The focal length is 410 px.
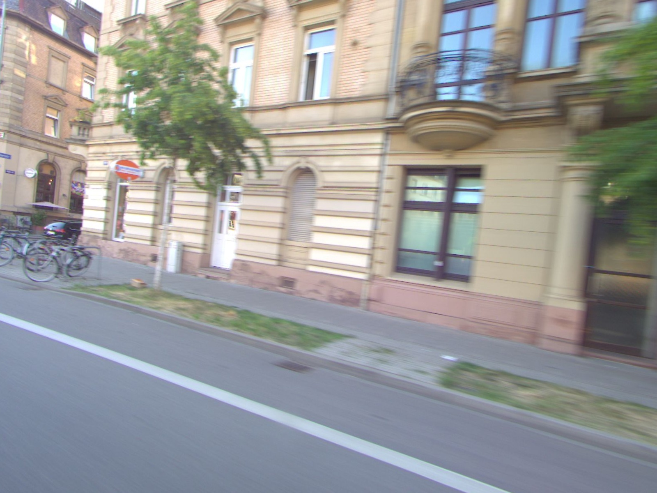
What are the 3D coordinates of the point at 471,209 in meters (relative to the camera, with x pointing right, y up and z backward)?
(3.22, 0.80, -9.26)

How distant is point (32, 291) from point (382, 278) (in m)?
7.80

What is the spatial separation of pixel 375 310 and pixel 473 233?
9.40 ft

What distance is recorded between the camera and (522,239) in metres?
8.36

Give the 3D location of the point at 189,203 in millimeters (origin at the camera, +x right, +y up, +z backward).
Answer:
(-4756, 1411, -13750)

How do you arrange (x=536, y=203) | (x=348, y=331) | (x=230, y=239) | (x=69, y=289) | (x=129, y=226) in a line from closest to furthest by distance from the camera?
(x=348, y=331)
(x=536, y=203)
(x=69, y=289)
(x=230, y=239)
(x=129, y=226)

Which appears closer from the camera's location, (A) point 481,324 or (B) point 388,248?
(A) point 481,324

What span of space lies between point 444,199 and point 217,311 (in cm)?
562

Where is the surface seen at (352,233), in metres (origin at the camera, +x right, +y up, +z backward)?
(0.60, 0.32, -10.51)

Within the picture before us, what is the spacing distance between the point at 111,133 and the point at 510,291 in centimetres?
1579

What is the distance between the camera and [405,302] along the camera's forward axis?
9.55m

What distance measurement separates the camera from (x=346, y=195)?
10.6 metres

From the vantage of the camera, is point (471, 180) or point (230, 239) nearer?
point (471, 180)

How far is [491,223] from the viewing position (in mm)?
8674

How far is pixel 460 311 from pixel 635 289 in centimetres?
319

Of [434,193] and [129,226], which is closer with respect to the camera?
[434,193]

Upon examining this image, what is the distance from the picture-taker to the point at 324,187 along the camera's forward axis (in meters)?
11.0

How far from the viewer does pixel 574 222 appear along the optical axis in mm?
7745

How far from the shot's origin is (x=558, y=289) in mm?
7826

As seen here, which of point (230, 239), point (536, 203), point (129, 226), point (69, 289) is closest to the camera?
point (536, 203)

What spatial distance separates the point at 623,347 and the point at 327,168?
7.57 meters

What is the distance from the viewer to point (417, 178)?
10.3 meters

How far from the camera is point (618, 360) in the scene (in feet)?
24.2
